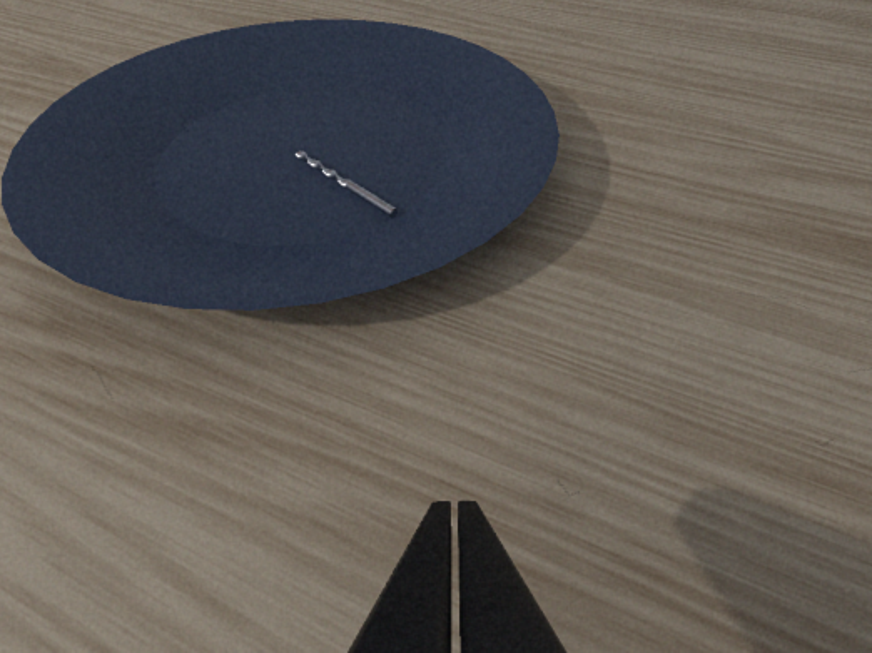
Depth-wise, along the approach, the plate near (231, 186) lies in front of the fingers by 6 in.
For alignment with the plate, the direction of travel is left.
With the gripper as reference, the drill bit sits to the left.
